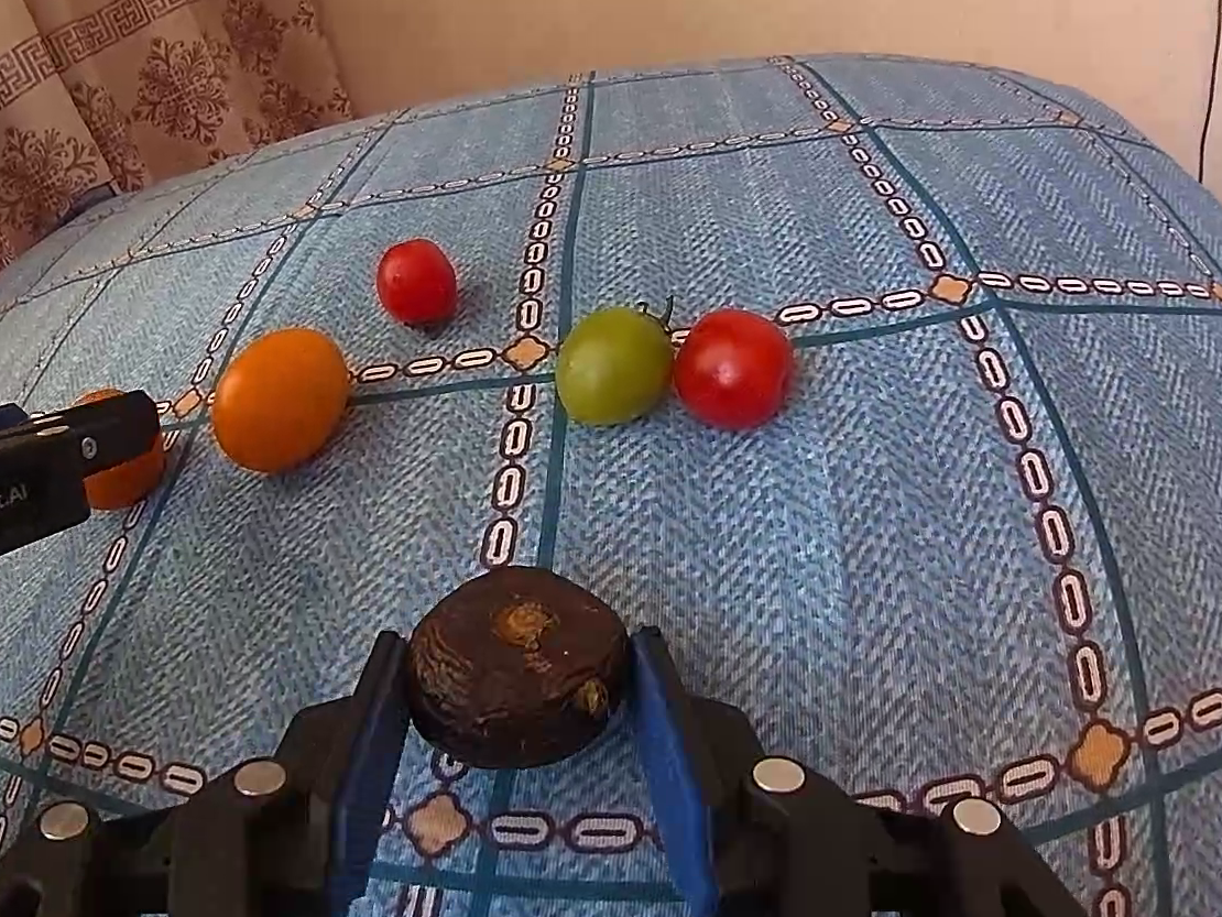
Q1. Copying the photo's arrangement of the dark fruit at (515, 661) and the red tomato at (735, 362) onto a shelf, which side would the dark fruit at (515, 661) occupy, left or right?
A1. left

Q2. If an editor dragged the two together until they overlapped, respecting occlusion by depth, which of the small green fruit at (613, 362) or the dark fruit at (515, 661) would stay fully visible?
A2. the dark fruit

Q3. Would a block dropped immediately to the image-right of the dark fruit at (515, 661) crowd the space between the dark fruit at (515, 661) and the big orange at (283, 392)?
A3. no

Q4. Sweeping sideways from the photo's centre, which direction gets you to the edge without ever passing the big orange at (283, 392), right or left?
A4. right

